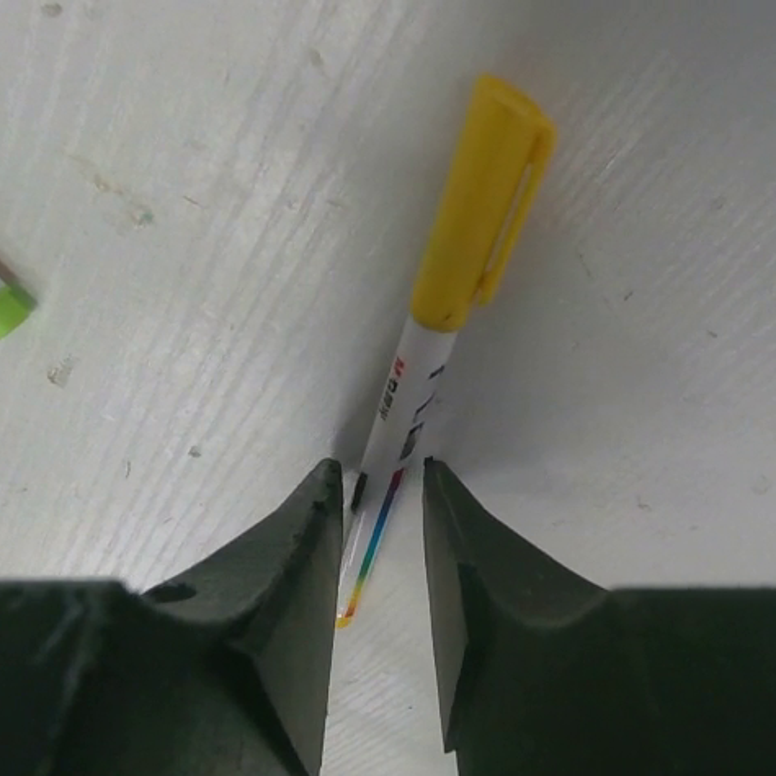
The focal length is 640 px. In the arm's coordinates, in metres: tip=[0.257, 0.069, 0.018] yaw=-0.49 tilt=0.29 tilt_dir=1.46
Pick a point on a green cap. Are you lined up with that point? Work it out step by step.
Green cap: at (0, 314)
Spot straight below the gripper: (383, 471)
Error right in the picture ≈ -0.078 m
Error up in the picture ≈ 0.040 m
Picture right, in the arm's axes = (cos(yaw), sin(yaw)) = (cos(-0.49), sin(-0.49)) = (0.882, -0.471)
Picture up, in the arm's axes = (-sin(yaw), cos(yaw)) = (0.471, 0.882)
Move = error right × picture right + error up × picture up = -0.078 × (0.882, -0.471) + 0.040 × (0.471, 0.882) = (-0.050, 0.072) m
Target = tip + move = (0.257, 0.069) + (-0.050, 0.072) = (0.207, 0.141) m
Length of the move = √((-0.050)² + 0.072²) = 0.088 m
Lined up (within 0.02 m)? 0.088 ≥ 0.02, so no
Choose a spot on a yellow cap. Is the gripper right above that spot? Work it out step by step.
Yellow cap: at (505, 147)
Spot straight below the gripper: (383, 471)
Error right in the picture ≈ 0.021 m
Error up in the picture ≈ 0.076 m
Picture right, in the arm's axes = (cos(yaw), sin(yaw)) = (cos(-0.49), sin(-0.49)) = (0.882, -0.471)
Picture up, in the arm's axes = (-sin(yaw), cos(yaw)) = (0.471, 0.882)
Move = error right × picture right + error up × picture up = 0.021 × (0.882, -0.471) + 0.076 × (0.471, 0.882) = (0.054, 0.057) m
Target = tip + move = (0.257, 0.069) + (0.054, 0.057) = (0.311, 0.126) m
Length of the move = √(0.054² + 0.057²) = 0.079 m
Lined up (within 0.02 m)? 0.079 ≥ 0.02, so no
